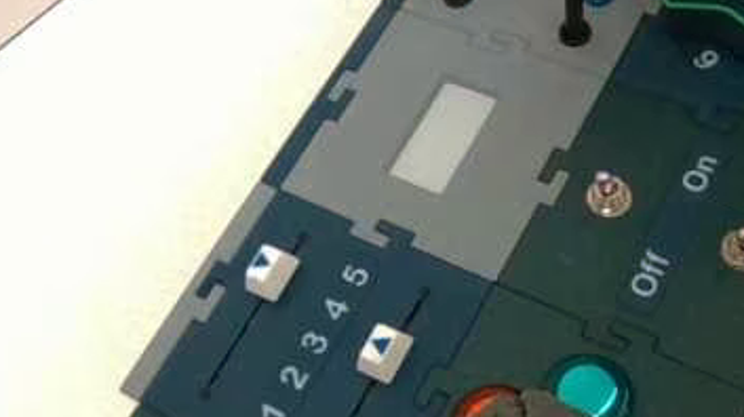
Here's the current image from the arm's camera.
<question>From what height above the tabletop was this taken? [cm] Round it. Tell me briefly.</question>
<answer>The camera is 40 cm above the tabletop.</answer>
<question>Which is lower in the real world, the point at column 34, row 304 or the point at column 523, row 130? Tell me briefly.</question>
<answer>The one that's lower is the point at column 34, row 304.</answer>
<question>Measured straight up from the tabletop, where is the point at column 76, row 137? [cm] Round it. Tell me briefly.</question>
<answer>Relative to the tabletop, the height of the point at column 76, row 137 is 0 cm.</answer>
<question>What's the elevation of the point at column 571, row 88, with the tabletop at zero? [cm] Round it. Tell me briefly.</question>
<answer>Relative to the tabletop, the height of the point at column 571, row 88 is 9 cm.</answer>
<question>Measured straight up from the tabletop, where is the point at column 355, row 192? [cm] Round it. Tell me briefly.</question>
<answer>The point at column 355, row 192 is 9 cm above the tabletop.</answer>
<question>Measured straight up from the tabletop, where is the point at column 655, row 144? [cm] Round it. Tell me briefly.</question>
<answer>Measured up from the tabletop, the point at column 655, row 144 is at 9 cm.</answer>
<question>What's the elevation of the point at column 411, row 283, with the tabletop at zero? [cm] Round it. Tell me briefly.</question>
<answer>Measured up from the tabletop, the point at column 411, row 283 is at 9 cm.</answer>
